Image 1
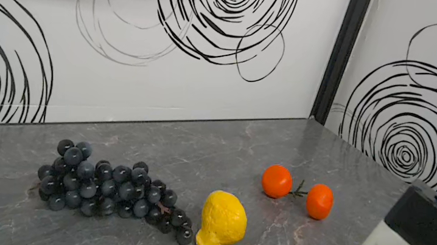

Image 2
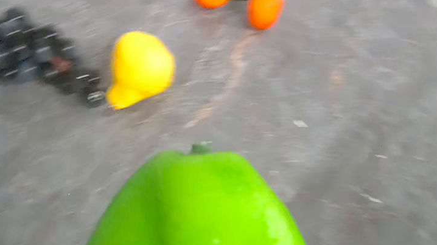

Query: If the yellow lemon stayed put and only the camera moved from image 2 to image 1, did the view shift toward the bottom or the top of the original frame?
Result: the top
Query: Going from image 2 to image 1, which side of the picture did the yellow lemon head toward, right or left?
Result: right
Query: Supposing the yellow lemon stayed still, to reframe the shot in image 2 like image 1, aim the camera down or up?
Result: up
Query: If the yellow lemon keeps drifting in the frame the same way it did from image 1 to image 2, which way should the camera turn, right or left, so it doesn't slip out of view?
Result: left
